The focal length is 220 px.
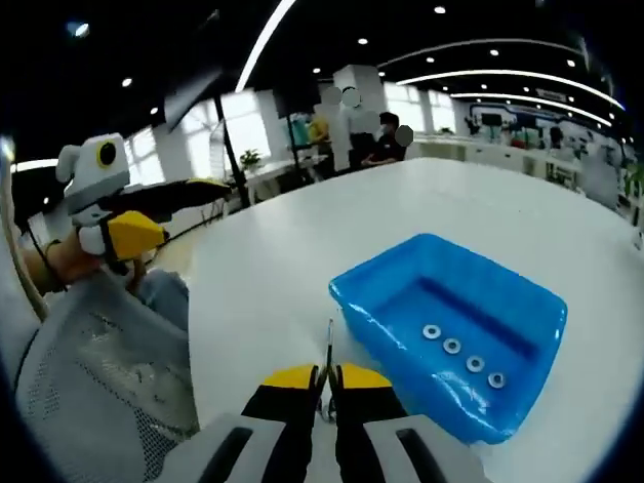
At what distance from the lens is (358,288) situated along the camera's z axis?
0.182 meters

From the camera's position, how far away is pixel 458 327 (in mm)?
150

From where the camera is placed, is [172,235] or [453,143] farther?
[172,235]

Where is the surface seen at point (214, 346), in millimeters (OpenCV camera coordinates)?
(-118, 112, 196)

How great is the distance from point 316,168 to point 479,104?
6212mm

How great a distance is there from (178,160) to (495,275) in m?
4.531

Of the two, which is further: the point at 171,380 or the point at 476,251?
the point at 476,251

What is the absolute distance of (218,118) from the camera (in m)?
0.769

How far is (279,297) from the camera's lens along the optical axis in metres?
0.251

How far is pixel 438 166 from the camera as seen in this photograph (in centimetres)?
77.9

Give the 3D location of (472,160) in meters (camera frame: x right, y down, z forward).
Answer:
(1.760, -1.005, 1.990)

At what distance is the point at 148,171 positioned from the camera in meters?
3.021

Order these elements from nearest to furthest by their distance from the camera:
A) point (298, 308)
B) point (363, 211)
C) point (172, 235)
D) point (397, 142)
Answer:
point (298, 308)
point (363, 211)
point (397, 142)
point (172, 235)

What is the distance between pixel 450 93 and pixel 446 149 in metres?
4.342

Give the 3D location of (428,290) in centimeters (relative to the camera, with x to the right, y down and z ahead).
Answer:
(10.9, 4.9, 20.0)

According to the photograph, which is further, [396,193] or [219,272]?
[396,193]

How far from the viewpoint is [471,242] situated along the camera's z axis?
0.263 metres

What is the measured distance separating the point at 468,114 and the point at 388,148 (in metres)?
6.101

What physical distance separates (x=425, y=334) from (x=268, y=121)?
4.605 m

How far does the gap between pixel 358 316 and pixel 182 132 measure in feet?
14.948

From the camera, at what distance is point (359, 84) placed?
306.3 centimetres

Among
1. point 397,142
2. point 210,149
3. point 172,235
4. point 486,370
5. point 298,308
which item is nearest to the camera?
point 486,370

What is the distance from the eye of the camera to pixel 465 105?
4836 millimetres
